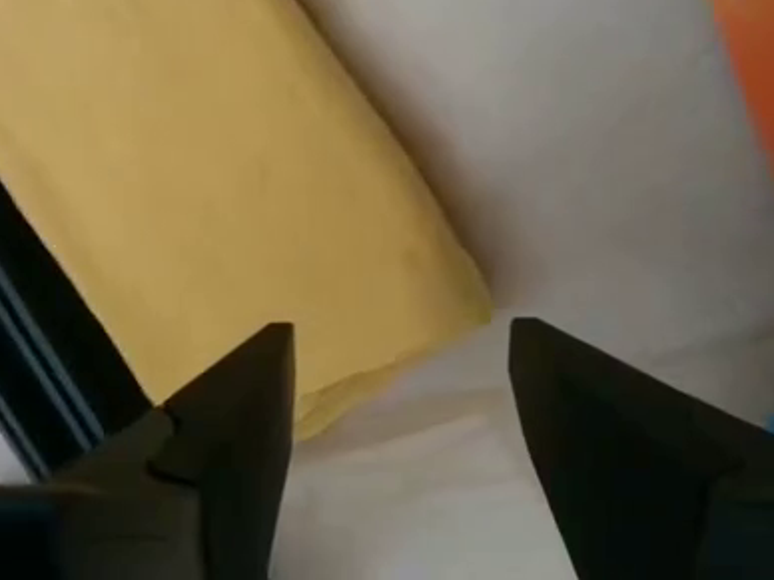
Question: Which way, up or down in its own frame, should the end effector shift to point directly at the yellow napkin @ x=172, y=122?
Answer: up

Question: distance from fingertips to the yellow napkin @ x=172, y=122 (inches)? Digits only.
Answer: 3.3

